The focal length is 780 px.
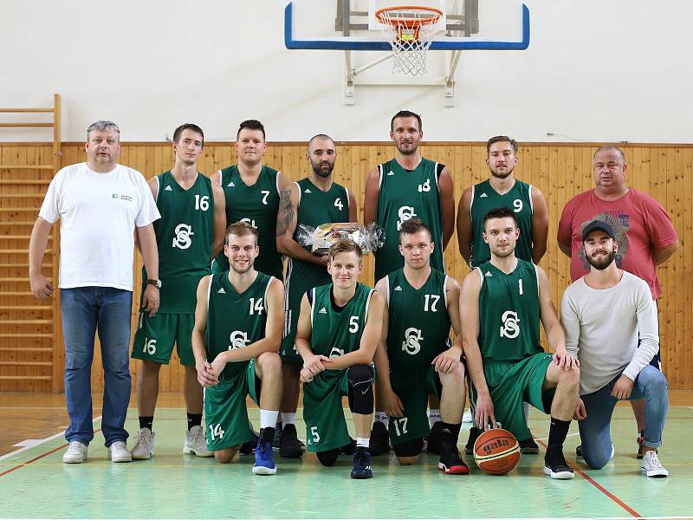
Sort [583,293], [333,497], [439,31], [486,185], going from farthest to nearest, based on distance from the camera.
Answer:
[439,31] → [486,185] → [583,293] → [333,497]

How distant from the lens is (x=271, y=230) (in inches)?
207

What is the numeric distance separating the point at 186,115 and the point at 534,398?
610 centimetres

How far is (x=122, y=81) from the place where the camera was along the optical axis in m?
9.03

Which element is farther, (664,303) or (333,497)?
(664,303)

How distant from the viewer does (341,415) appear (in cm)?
440

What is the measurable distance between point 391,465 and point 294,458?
62 cm

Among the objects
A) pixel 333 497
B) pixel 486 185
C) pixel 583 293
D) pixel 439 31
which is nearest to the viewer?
pixel 333 497

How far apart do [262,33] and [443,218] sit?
4.66 m

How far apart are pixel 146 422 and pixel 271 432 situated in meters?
0.94

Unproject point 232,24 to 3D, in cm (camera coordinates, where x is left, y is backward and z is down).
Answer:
(132, -909, -273)

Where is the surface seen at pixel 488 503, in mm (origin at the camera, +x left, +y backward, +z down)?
(-637, -3525, 1096)

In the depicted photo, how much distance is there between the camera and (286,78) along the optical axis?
9.02 metres

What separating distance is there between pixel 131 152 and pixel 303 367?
5.49m

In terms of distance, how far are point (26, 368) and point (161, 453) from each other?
4766 mm

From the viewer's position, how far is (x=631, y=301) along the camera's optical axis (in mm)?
4246

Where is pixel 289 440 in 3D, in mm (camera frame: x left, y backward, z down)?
(346, -4777, 1100)

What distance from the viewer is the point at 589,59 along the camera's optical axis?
29.5ft

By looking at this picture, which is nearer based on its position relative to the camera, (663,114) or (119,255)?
(119,255)

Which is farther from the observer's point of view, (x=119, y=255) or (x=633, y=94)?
(x=633, y=94)

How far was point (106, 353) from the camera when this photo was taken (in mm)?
4535

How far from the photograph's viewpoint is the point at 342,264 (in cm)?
437

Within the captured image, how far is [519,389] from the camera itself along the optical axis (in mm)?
4234
